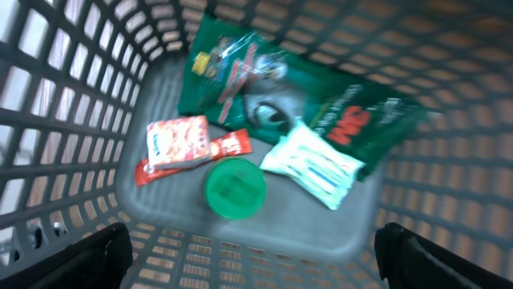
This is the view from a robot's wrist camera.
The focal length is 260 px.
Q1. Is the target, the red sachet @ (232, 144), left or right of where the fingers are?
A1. Left

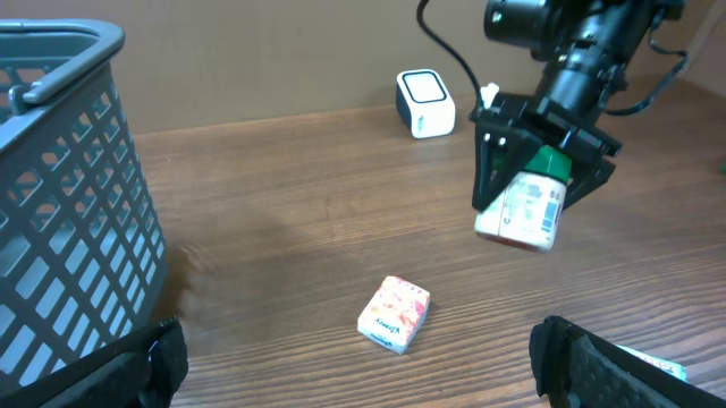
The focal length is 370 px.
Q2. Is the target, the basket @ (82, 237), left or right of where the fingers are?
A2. Left

